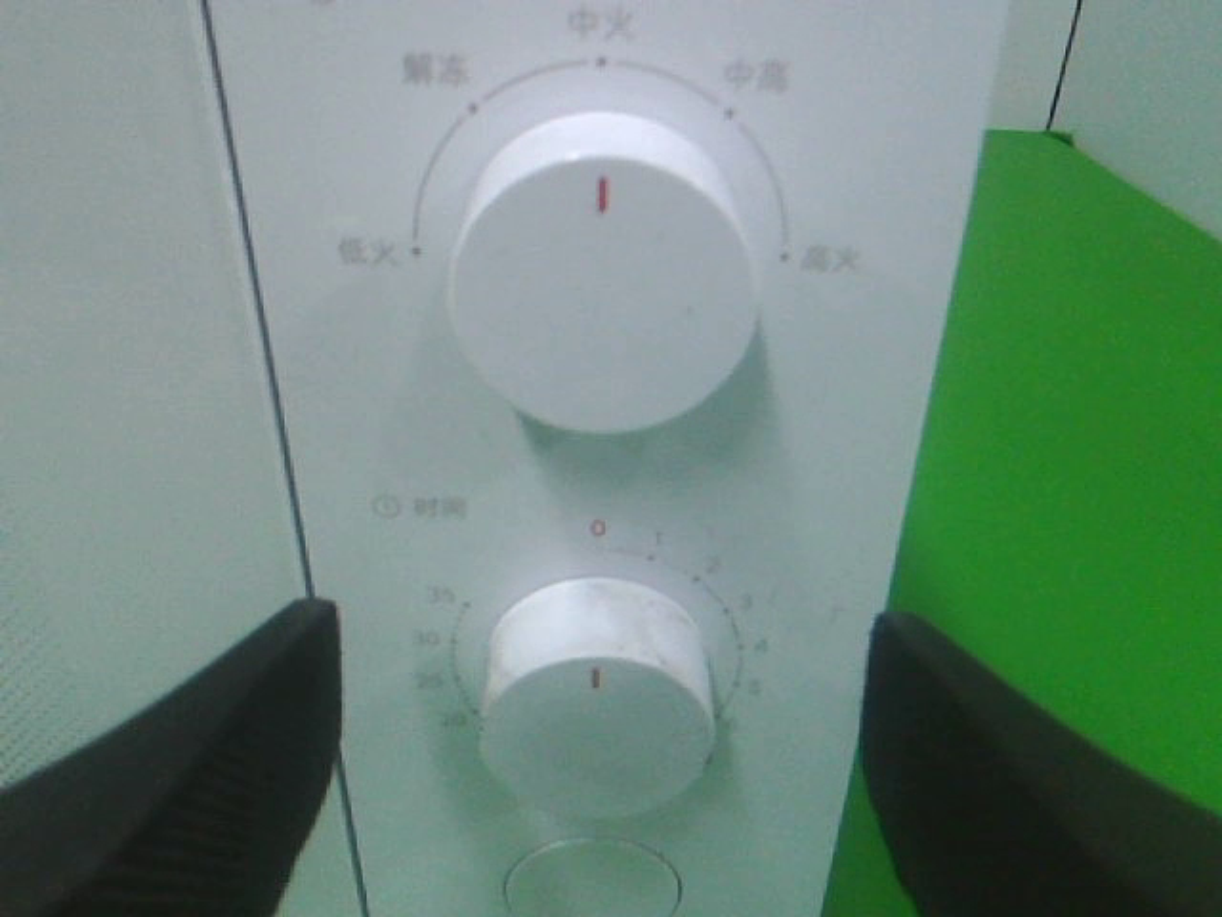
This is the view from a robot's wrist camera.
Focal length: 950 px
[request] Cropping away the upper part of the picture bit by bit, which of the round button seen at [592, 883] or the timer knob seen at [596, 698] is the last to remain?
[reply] The round button.
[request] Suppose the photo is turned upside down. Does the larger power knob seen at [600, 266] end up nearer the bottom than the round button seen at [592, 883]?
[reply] Yes.
